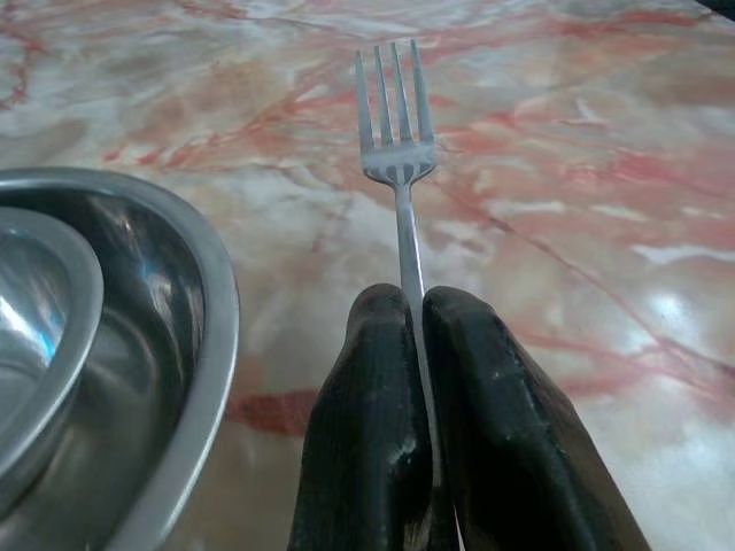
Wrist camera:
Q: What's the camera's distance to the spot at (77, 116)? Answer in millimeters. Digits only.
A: 306
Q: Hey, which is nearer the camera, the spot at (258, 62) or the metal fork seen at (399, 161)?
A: metal fork seen at (399, 161)
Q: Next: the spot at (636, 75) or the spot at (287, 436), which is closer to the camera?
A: spot at (287, 436)
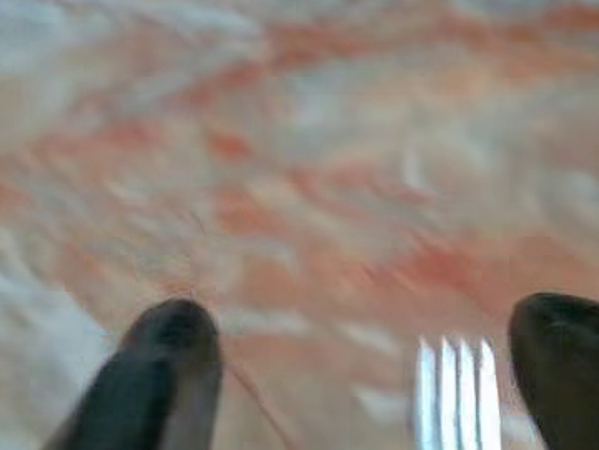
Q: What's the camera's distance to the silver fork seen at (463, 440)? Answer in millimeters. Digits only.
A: 196
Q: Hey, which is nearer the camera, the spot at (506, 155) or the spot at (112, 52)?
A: spot at (506, 155)
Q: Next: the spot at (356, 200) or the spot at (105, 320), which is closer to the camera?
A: spot at (105, 320)
